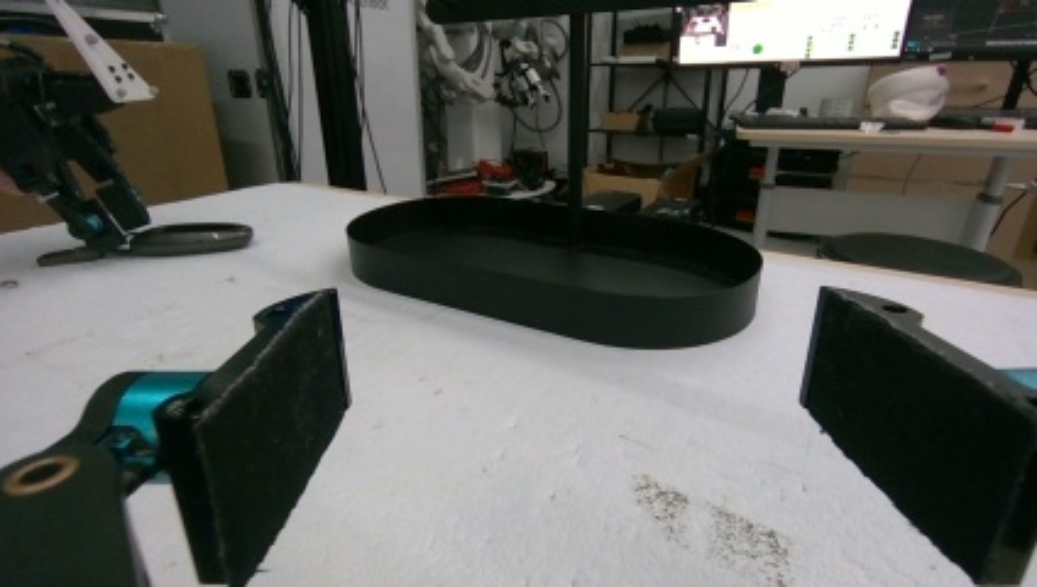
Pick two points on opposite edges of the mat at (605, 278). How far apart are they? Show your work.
Real span ≈ 25.7 cm
Opposite edges: (349, 244), (756, 298)
Span in the image = √((756 − 349)² + (298 − 244)²) = 411 px
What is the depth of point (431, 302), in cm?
33.6
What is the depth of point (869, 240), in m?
1.10
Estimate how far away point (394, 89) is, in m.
2.49
